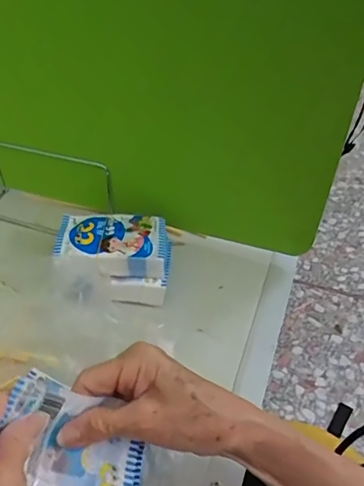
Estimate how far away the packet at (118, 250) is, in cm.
49.2
